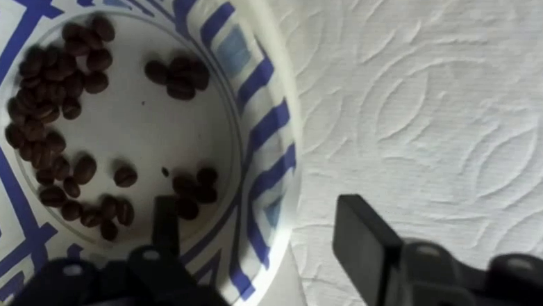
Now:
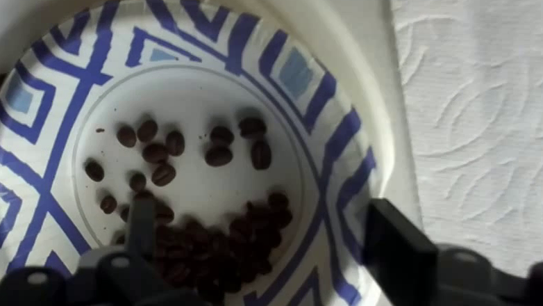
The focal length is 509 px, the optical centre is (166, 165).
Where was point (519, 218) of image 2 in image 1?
[354, 148]
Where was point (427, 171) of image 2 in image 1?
hidden
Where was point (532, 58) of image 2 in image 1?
out of view
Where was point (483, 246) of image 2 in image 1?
[326, 179]
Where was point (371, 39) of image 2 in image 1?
out of view
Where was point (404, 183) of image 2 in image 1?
hidden
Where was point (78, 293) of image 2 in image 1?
on the gripper
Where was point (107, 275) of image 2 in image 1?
on the gripper
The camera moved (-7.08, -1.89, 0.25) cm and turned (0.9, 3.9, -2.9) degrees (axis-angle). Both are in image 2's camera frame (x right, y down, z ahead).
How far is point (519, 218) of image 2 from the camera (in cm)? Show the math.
Same point in image 1: (354, 148)
Lens distortion: small
With the camera's turn undone = (354, 148) rotated by (-0.9, -3.9, 2.9) degrees = (316, 165)
Parallax in x = 316 - 519 = -203 px
Pixels from centre = 316 - 166 = 150 px
Depth = (focal length * move right - pixels from centre * move ahead) / parallax = (509 * (-7.08) - 150 * 0.25) / (-203) = (-3603.72 - 37.5) / (-203) = -3641.22 / (-203) = 17.9 cm
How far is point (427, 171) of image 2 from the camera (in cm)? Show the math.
Same point in image 1: hidden, so can't triangulate
Depth by eye ~ 18.5 cm
